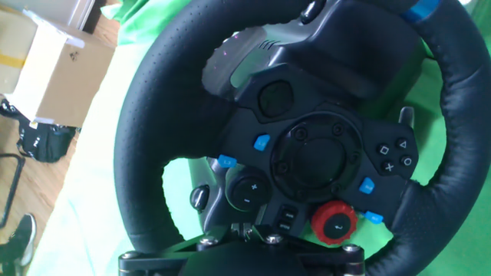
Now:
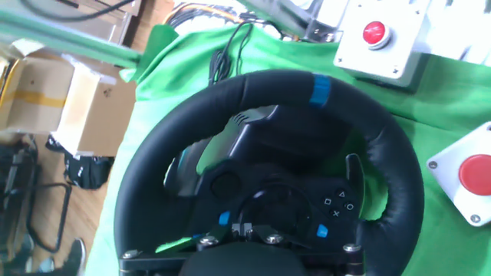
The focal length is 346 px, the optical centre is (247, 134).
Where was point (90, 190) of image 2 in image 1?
[47, 163]
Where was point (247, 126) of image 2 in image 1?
[281, 49]
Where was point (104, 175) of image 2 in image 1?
[63, 147]
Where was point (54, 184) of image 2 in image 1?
[4, 155]
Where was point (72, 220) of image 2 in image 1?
[22, 194]
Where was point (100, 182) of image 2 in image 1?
[58, 155]
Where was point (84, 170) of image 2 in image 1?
[40, 141]
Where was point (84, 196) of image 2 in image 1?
[39, 169]
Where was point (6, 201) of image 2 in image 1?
out of view
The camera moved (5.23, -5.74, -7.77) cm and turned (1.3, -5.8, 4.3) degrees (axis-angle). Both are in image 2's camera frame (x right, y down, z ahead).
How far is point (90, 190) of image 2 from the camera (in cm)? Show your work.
Same point in image 1: (47, 163)
Lens distortion: small
Corrected for the turn = (47, 163) rotated by (-1.3, 5.8, -4.3) degrees = (94, 182)
Parallax in y = 182 − 190 = -8 px, too small to triangulate
Estimated depth ≈ 228.1 cm
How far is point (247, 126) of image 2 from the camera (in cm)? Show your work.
Same point in image 1: (281, 49)
Lens distortion: small
Corrected for the turn = (281, 49) rotated by (-1.3, 5.8, -4.3) degrees = (310, 52)
Parallax in y = 52 − 126 = -74 px
Pixels from centre = 52 − 134 = -82 px
Depth = (focal length × move down − pixels from centre × move ahead) ÷ parallax = (346 × (-5.74) − (-82) × (-7.77)) ÷ (-74) = (-1986.04 − 637.14) ÷ (-74) = -2623.18 ÷ (-74) = 35.4 cm
